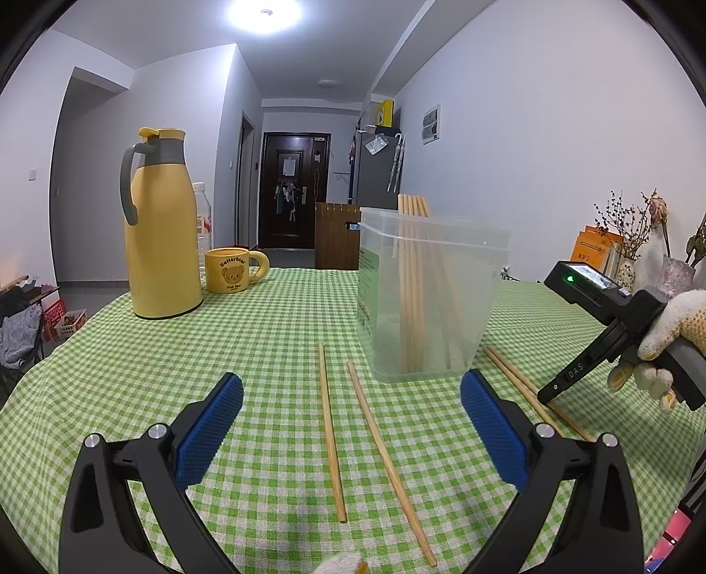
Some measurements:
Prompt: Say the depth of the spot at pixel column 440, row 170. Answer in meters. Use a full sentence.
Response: In camera coordinates, the spot at pixel column 440, row 170 has a depth of 1.96 metres.

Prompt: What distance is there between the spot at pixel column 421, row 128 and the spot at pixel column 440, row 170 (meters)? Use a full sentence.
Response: A straight line from the spot at pixel column 421, row 128 to the spot at pixel column 440, row 170 would be 0.70 metres long.

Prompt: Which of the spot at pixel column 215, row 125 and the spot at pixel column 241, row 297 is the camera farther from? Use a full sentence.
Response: Between the spot at pixel column 241, row 297 and the spot at pixel column 215, row 125, the one that lies farther from the camera is the spot at pixel column 215, row 125.

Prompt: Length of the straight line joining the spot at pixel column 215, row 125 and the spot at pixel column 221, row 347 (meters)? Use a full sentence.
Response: A string stretched from the spot at pixel column 215, row 125 to the spot at pixel column 221, row 347 would measure 2.69 metres.

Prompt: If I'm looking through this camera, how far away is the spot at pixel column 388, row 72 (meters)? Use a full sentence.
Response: The estimated depth of the spot at pixel column 388, row 72 from the camera is 2.30 metres.

